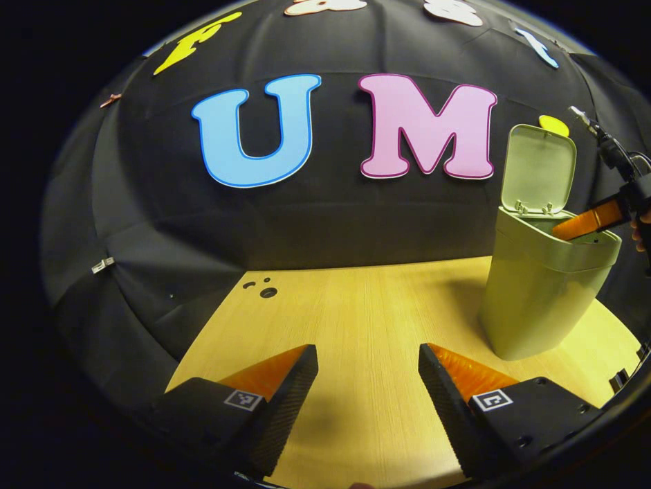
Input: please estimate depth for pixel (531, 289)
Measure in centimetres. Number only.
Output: 20.5
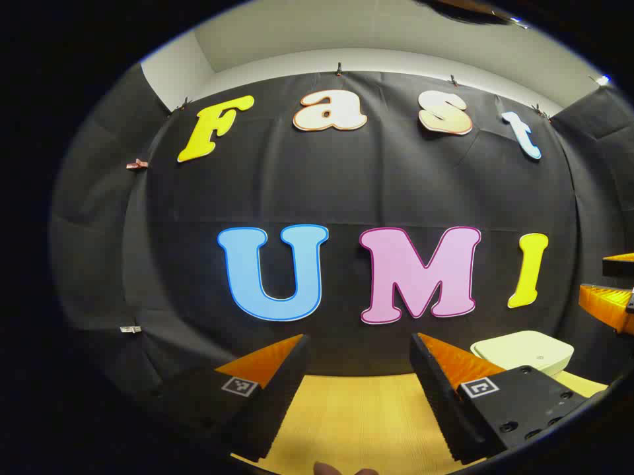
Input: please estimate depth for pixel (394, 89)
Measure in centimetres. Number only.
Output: 52.7
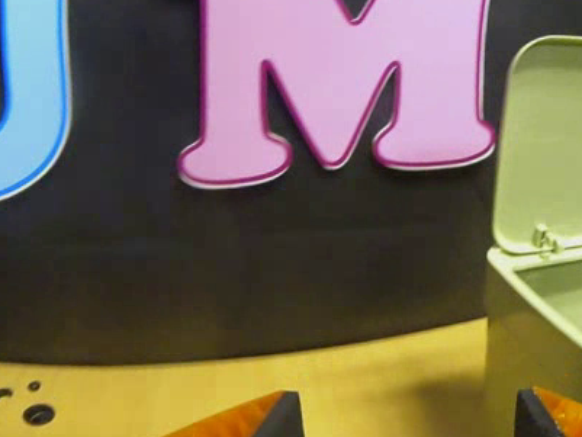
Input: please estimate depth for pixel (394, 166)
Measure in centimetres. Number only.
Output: 48.9
